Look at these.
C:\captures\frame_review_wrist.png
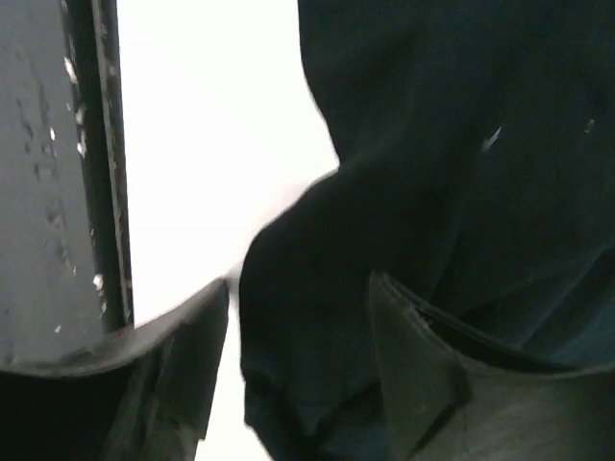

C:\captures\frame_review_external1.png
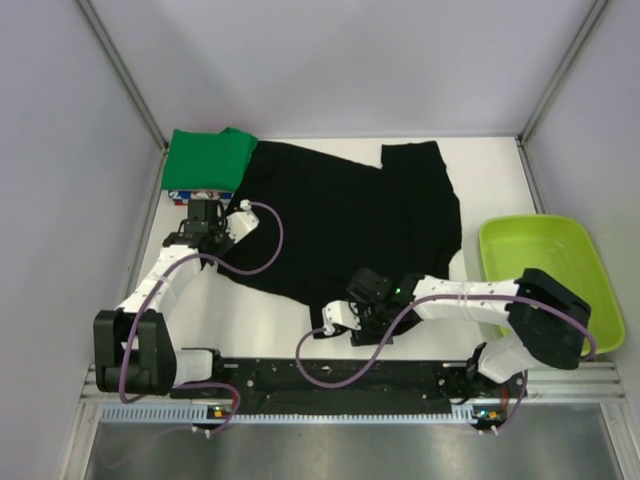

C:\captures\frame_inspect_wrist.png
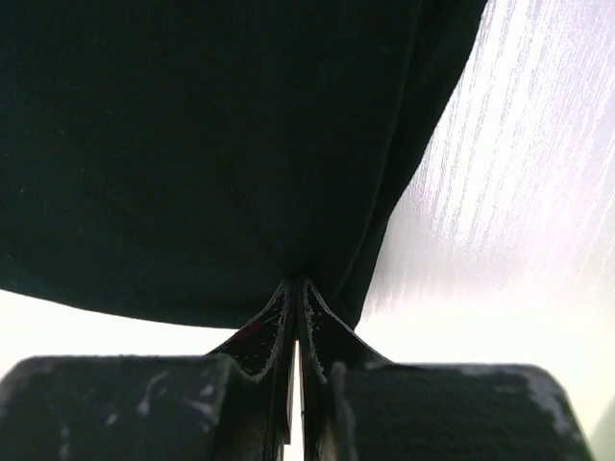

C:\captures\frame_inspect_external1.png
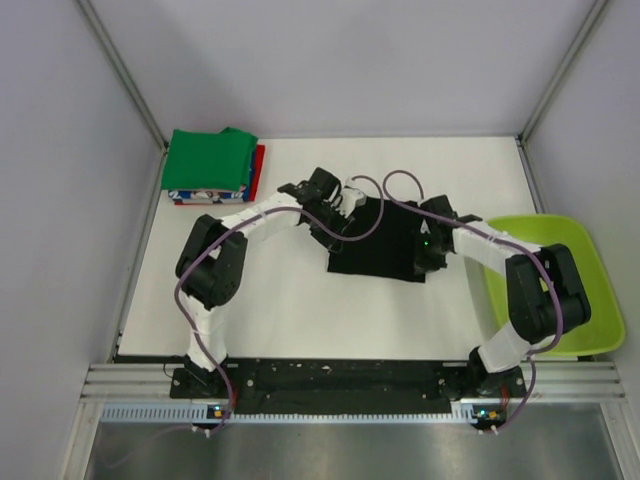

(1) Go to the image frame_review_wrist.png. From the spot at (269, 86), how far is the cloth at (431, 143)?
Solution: Just about 5 cm.
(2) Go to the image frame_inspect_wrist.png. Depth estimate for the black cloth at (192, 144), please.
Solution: Estimated at 12 cm.
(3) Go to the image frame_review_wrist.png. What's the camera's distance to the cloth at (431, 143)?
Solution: 12 cm, roughly.
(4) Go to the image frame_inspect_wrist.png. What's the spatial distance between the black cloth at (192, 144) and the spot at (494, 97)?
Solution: Just about 9 cm.
